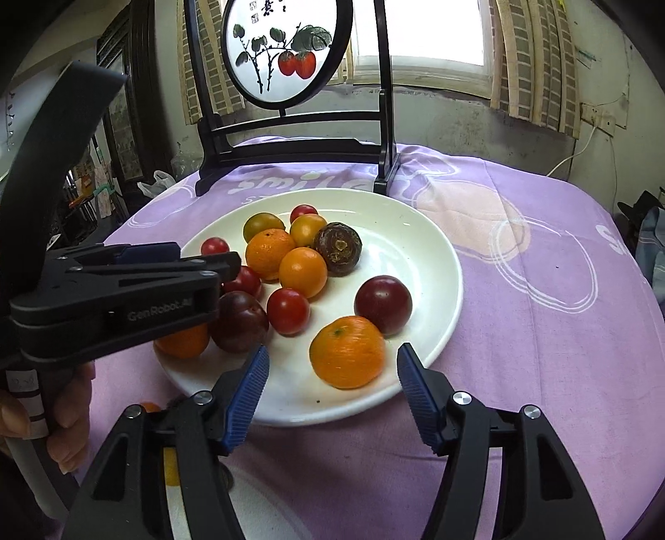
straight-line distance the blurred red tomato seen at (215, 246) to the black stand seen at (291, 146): 28.0 cm
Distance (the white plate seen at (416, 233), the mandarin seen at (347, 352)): 14.3 cm
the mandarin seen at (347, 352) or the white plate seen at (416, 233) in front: The mandarin
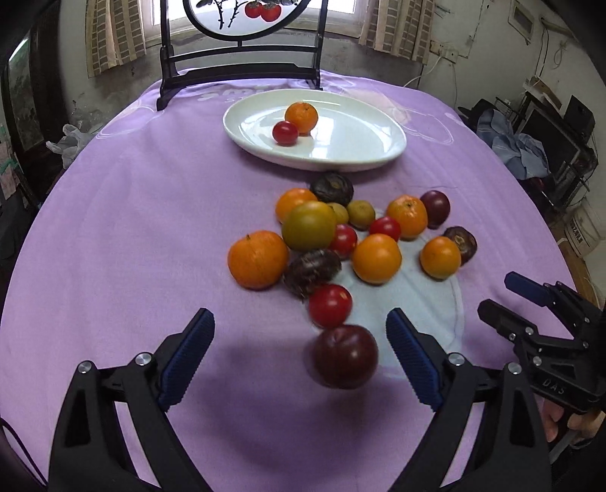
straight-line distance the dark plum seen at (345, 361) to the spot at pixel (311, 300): 4.7 cm
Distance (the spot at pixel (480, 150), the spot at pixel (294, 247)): 51.3 cm
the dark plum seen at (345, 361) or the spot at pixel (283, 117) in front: The dark plum seen at (345, 361)
